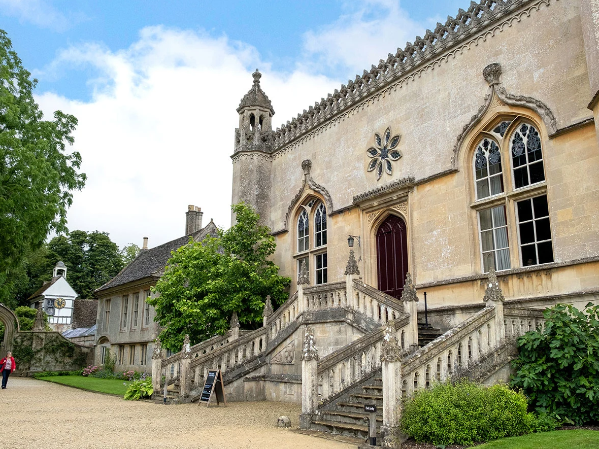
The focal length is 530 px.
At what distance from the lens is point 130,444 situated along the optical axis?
8.78 meters

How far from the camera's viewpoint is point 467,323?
987 cm

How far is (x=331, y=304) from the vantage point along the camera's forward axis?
578 inches

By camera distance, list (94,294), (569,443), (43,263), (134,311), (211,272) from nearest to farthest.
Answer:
(569,443), (211,272), (134,311), (94,294), (43,263)

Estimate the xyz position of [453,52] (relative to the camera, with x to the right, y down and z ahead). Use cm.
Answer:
(440, -491, 1498)

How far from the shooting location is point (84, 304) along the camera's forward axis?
59.4 metres

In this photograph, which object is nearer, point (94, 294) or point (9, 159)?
point (9, 159)

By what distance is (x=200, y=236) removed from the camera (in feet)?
104

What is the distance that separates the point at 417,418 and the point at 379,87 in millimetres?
11834

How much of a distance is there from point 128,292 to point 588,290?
91.8 feet

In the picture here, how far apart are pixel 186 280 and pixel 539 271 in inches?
480

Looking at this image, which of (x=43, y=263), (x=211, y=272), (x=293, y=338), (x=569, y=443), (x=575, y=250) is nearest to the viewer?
(x=569, y=443)

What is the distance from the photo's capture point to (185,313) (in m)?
17.7

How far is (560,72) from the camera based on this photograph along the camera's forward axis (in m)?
12.1

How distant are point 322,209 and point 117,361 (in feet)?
67.1

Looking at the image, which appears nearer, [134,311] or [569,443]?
[569,443]

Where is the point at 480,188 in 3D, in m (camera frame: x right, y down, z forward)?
(4.76, -0.93, 13.77)

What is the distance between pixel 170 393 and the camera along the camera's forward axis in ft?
50.5

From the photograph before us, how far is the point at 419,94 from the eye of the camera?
1590cm

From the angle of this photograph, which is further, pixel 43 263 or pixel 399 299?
pixel 43 263

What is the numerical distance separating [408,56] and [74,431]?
538 inches

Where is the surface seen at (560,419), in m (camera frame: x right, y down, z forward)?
(4.52, 3.39, 9.09)

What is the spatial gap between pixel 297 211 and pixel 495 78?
9349 millimetres
